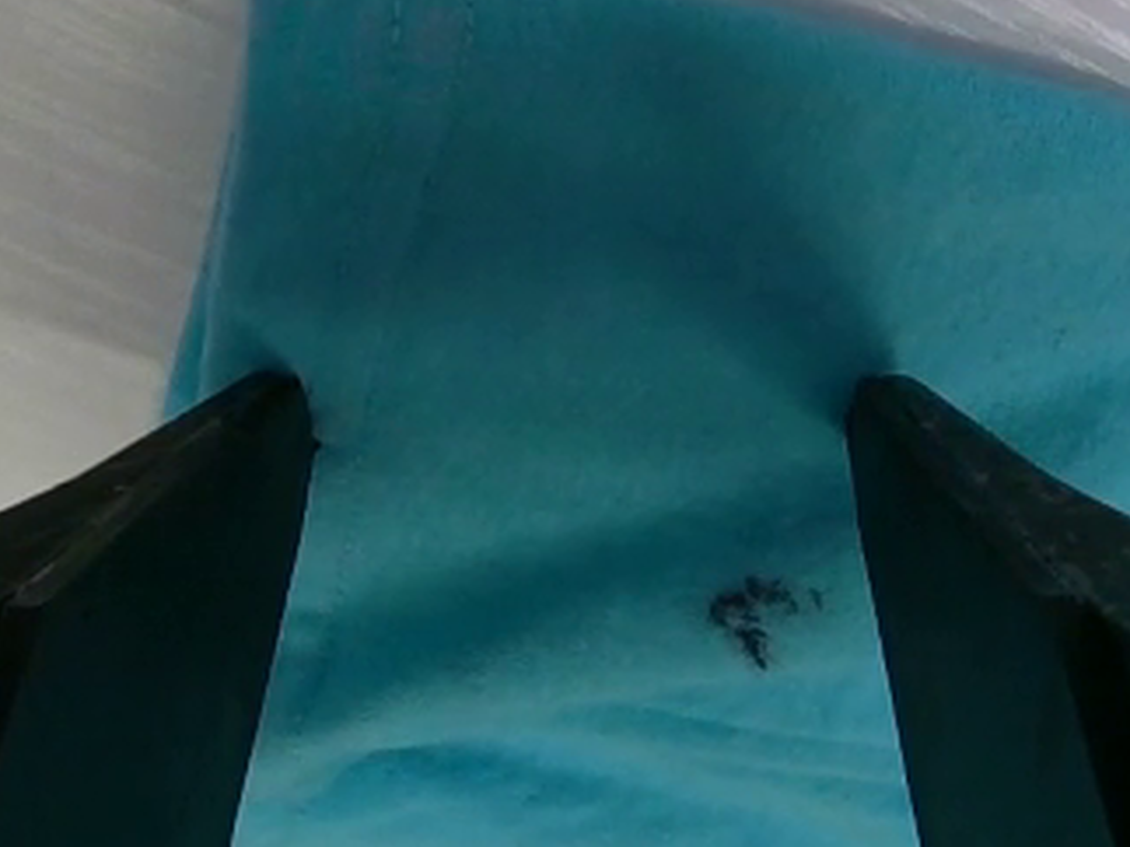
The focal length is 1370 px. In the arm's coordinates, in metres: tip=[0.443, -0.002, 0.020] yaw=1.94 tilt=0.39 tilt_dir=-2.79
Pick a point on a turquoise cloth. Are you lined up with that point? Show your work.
Turquoise cloth: at (578, 239)
Going straight down, the gripper lands at: (568, 398)
Error right in the picture ≈ 0.002 m
Error up in the picture ≈ 0.020 m
Picture right, in the arm's axes = (cos(yaw), sin(yaw)) = (cos(1.94), sin(1.94)) = (-0.361, 0.933)
Picture up, in the arm's axes = (-sin(yaw), cos(yaw)) = (-0.933, -0.361)
Move = error right × picture right + error up × picture up = 0.002 × (-0.361, 0.933) + 0.020 × (-0.933, -0.361) = (-0.019, -0.005) m
Target = tip + move = (0.443, -0.002) + (-0.019, -0.005) = (0.424, -0.007) m
Distance to move = √((-0.019)² + (-0.005)²) = 0.01965 m
Lined up (within 0.02 m)? 0.01965 < 0.02, so yes
